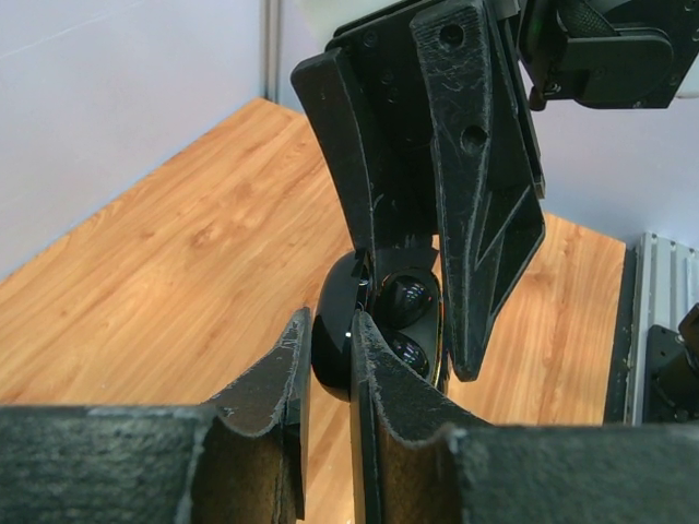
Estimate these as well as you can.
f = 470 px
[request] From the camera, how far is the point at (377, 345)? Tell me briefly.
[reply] Relative to the camera, the point at (377, 345) sits at a depth of 113 mm.
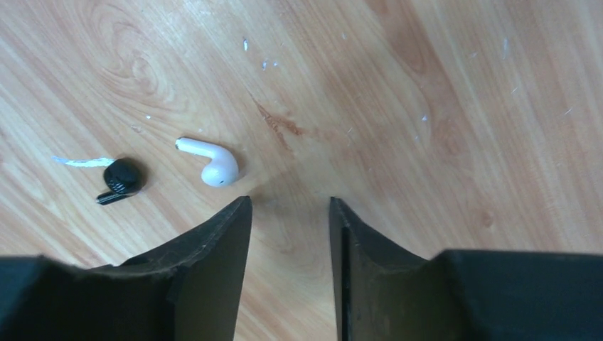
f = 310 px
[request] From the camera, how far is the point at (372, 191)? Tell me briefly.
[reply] Relative to the camera, the point at (372, 191) sits at a depth of 148 mm.
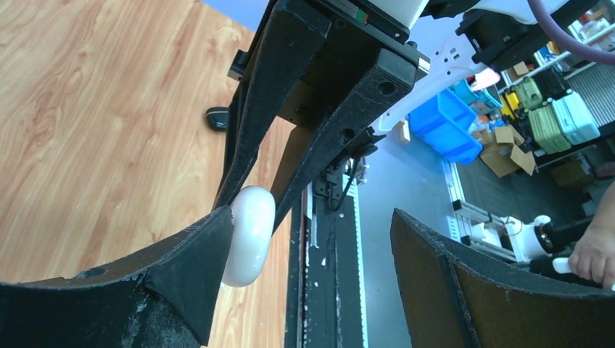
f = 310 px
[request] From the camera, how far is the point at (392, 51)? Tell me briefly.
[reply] Relative to the camera, the point at (392, 51) sits at a depth of 136 mm.
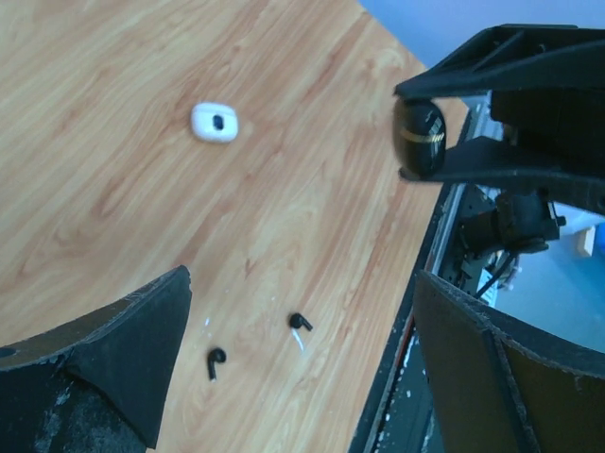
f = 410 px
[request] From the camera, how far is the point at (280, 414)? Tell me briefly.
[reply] Relative to the camera, the point at (280, 414) sits at a depth of 427 mm.
